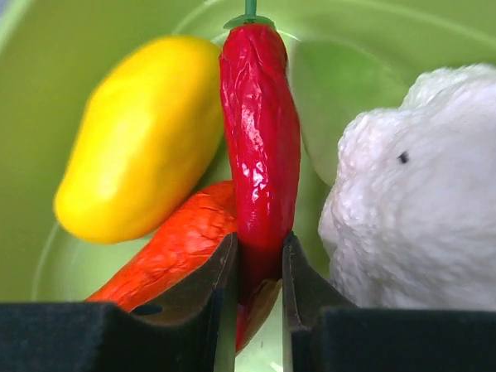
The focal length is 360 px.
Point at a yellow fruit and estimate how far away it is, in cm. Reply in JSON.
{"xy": [151, 126], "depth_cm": 16.3}
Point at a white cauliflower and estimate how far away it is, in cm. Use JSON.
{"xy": [470, 223], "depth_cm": 9.7}
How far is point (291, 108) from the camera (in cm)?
13.2
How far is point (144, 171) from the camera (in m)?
0.167
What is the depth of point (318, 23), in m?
0.179
